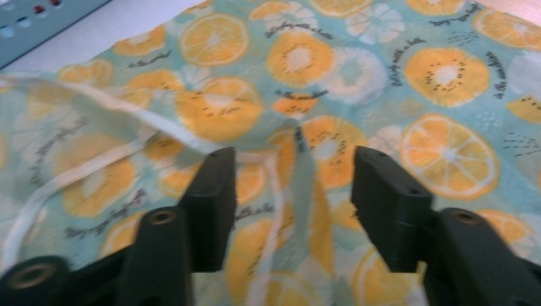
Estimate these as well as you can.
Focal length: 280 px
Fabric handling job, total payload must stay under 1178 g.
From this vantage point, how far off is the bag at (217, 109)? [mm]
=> 181 mm
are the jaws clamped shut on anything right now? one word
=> No
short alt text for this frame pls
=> Black gripper over citrus-print fabric
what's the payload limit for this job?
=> The payload must stay under 1178 g.
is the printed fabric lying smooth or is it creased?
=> It's creased, with folds bunched up near the gripper.
